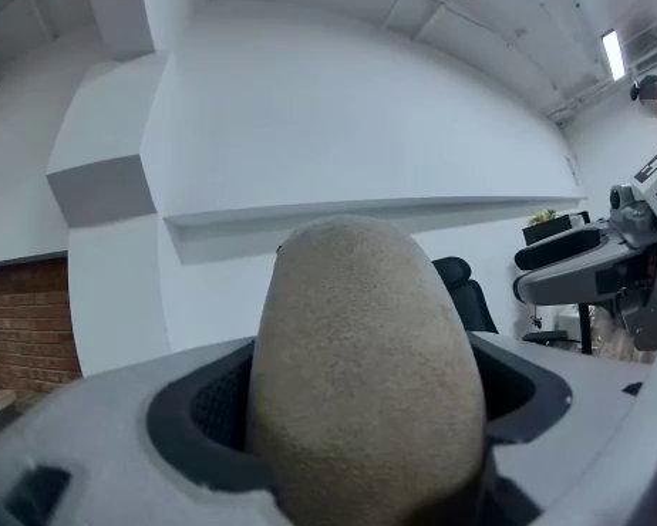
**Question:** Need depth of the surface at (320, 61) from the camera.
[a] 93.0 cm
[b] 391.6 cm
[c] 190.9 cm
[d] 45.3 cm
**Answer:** [a] 93.0 cm

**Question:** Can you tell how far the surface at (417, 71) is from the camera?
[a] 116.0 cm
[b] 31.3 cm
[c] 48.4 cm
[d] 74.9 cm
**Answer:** [a] 116.0 cm

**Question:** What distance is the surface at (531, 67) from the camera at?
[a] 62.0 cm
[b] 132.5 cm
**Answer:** [b] 132.5 cm

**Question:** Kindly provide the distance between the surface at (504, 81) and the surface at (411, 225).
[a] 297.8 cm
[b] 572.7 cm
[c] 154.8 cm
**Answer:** [a] 297.8 cm

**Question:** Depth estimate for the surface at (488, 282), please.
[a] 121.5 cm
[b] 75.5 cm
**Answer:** [a] 121.5 cm

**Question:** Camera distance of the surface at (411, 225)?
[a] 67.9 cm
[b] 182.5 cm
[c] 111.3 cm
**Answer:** [c] 111.3 cm

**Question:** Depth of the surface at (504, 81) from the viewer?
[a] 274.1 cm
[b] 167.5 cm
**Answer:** [b] 167.5 cm

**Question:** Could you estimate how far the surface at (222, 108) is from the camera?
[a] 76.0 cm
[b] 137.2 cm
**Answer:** [a] 76.0 cm

